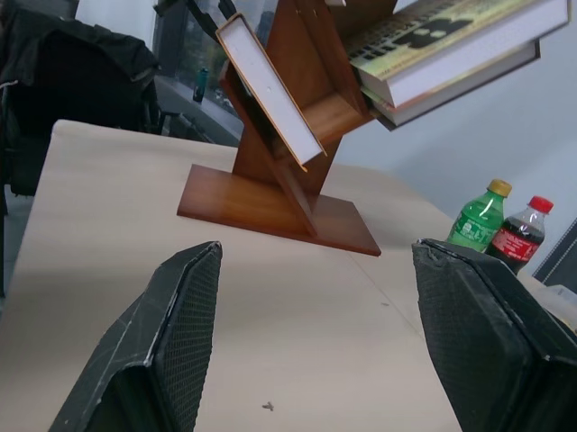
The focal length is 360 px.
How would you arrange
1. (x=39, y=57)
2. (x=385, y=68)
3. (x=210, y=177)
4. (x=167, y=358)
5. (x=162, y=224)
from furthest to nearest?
(x=39, y=57)
(x=210, y=177)
(x=162, y=224)
(x=385, y=68)
(x=167, y=358)

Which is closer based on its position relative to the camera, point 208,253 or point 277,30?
point 208,253

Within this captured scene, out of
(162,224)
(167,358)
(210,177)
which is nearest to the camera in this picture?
(167,358)

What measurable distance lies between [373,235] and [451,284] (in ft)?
1.702

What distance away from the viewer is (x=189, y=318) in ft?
0.246

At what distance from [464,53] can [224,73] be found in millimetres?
253

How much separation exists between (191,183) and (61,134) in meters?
0.250

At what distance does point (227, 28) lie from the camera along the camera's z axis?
0.354 m

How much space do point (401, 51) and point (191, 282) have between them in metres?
0.356

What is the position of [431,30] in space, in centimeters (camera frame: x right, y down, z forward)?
(15.1, -18.6, 35.6)

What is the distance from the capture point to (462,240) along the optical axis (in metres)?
0.536

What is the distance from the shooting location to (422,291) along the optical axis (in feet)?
0.322

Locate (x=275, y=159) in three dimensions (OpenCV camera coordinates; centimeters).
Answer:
(-0.9, -6.8, 45.0)

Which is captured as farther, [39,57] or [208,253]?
[39,57]

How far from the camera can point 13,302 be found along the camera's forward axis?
29.0 centimetres

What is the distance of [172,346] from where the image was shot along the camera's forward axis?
0.217 feet

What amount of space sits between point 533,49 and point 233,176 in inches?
16.94

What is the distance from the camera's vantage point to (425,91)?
0.326m

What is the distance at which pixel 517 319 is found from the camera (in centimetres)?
6.3

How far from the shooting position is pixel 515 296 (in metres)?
0.068

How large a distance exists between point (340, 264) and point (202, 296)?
16.14 inches

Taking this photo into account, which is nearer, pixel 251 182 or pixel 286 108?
pixel 286 108

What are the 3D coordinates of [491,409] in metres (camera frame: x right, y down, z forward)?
(0.039, 0.036, 0.064)
